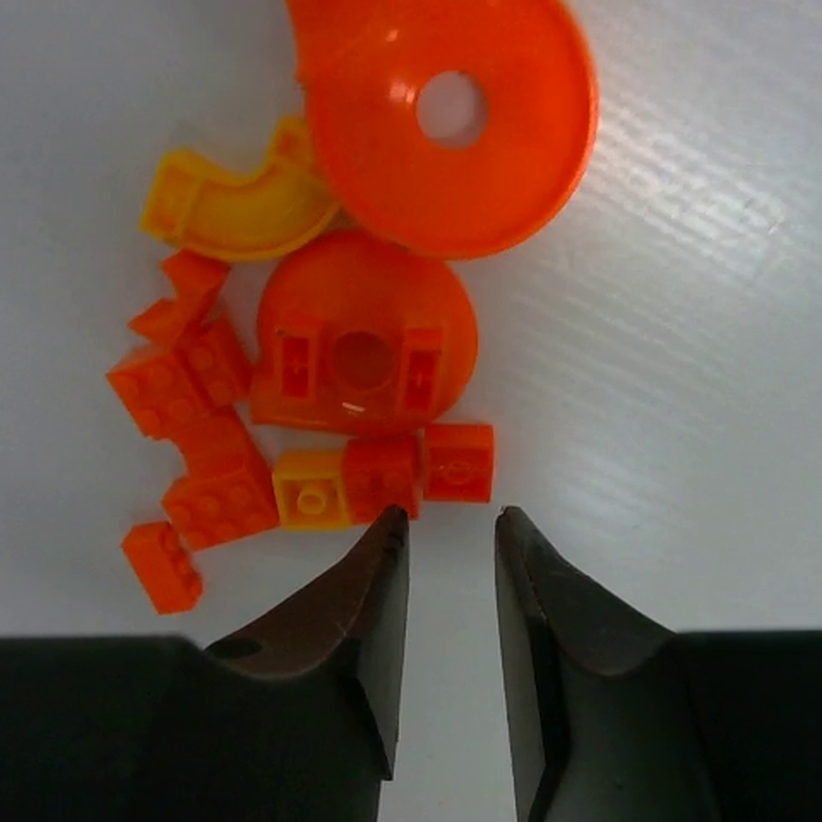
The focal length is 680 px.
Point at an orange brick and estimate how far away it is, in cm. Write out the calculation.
Pixel: (381, 471)
Endpoints: (345, 482), (418, 477)
Apparent size = √((418 − 345)² + (482 − 477)²) = 73 px
Physical size ≈ 1.6 cm
Depth = focal length × physical size ÷ apparent size = 680 × 1.6 ÷ 73 = 14.9 cm
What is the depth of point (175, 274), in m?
0.129
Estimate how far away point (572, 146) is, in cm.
11.5
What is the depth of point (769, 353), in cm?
15.0
